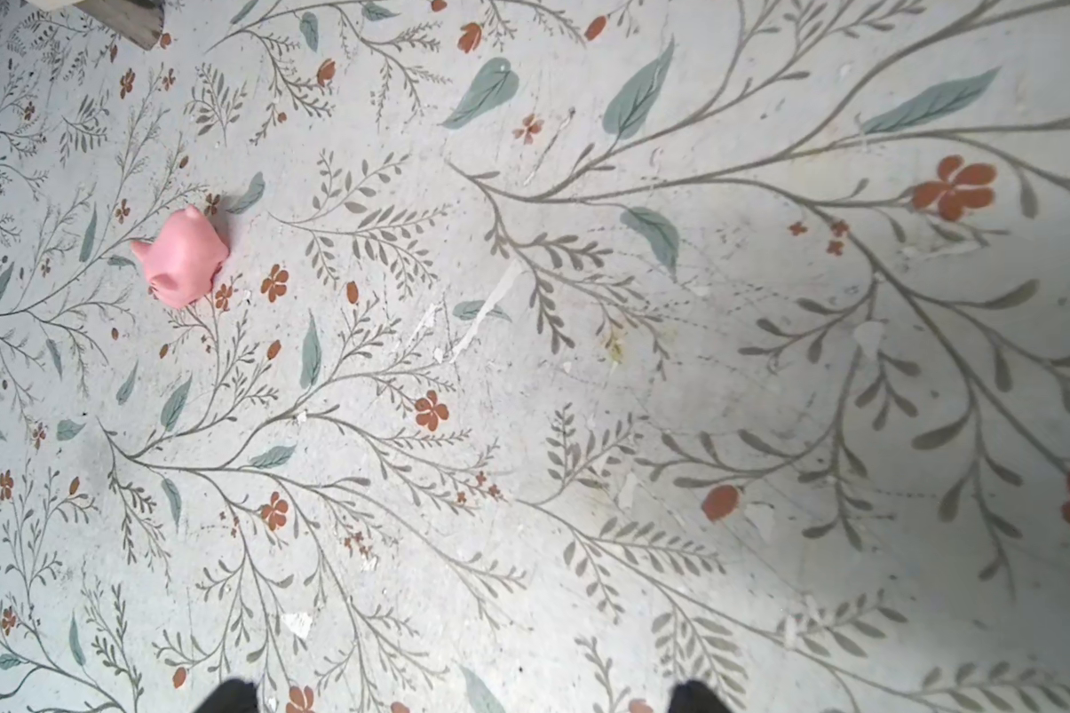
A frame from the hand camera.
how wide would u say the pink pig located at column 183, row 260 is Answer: 4.2 centimeters, roughly.
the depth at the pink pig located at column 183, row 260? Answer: Its depth is about 27.7 centimeters.
